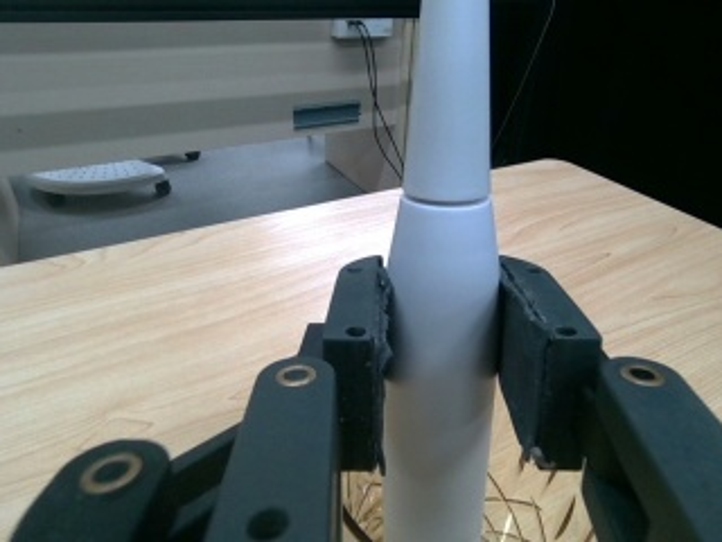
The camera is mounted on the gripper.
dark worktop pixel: can't see any dark worktop
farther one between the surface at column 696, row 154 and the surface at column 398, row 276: the surface at column 696, row 154
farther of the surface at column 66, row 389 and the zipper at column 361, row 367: can't see any zipper
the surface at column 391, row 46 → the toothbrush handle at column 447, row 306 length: 1443 mm
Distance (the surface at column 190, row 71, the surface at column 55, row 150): 353 mm
